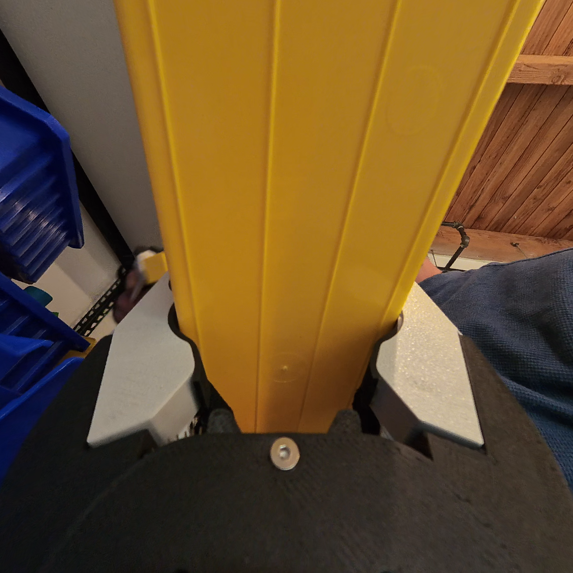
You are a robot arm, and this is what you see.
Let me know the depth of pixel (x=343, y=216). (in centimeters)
The camera sees pixel (x=343, y=216) at a depth of 7 centimeters.
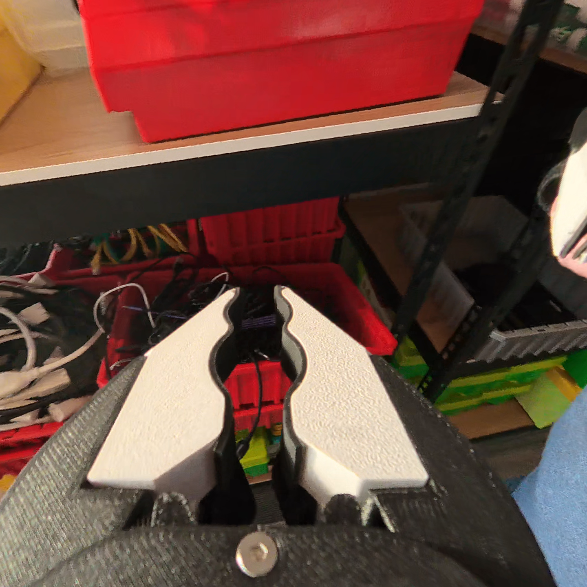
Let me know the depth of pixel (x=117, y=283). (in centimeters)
The camera sees pixel (x=117, y=283) at a depth of 58 centimeters.
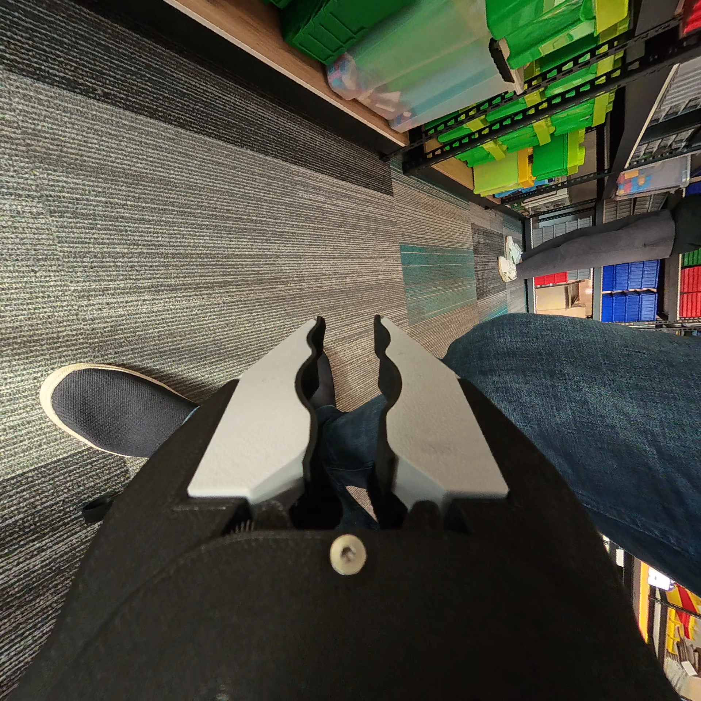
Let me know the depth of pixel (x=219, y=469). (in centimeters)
The camera sees pixel (x=219, y=469) at a depth of 7 centimeters.
